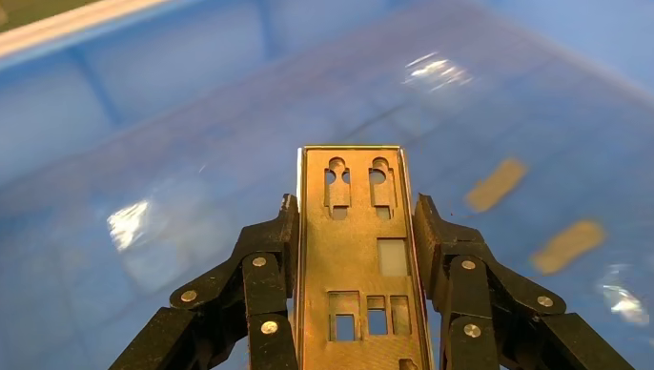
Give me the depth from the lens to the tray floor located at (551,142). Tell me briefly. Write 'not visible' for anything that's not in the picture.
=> Maybe 11.2 in.
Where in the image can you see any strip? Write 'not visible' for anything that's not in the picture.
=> (361,267)
